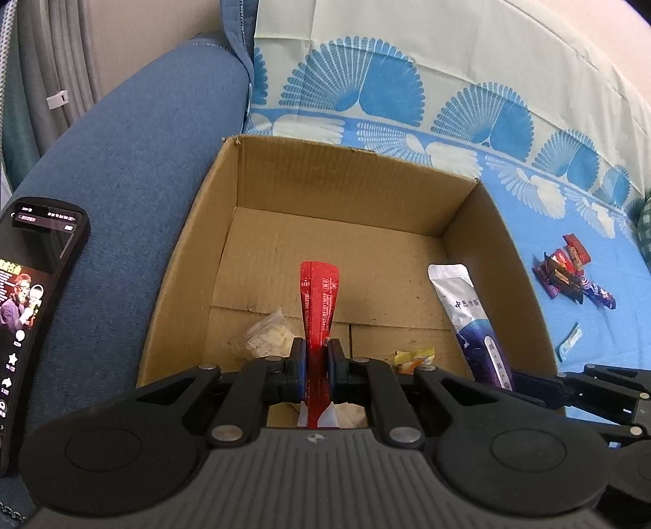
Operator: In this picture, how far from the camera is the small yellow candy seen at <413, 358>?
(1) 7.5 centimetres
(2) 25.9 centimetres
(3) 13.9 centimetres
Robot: (2) 25.9 centimetres
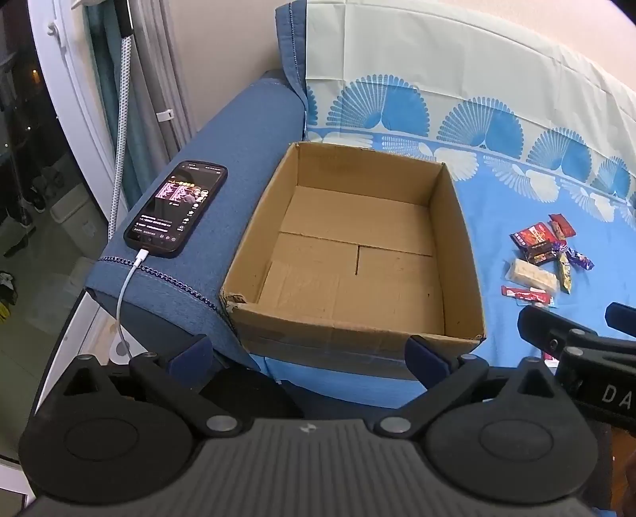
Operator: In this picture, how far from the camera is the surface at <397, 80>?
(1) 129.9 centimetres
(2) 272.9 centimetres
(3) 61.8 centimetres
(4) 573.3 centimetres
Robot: (3) 61.8 centimetres
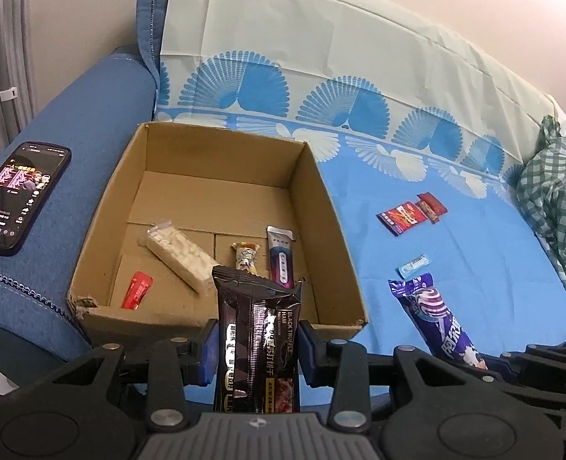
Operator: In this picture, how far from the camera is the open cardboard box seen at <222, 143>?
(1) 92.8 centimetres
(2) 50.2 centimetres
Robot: (2) 50.2 centimetres
